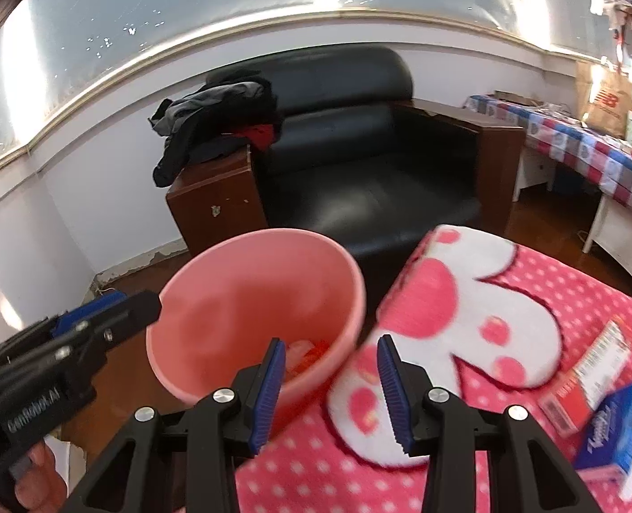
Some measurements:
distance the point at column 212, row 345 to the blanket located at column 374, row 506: 0.289 m
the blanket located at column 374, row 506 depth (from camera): 0.121 m
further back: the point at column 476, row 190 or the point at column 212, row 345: the point at column 476, row 190
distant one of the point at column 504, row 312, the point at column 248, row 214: the point at column 248, row 214
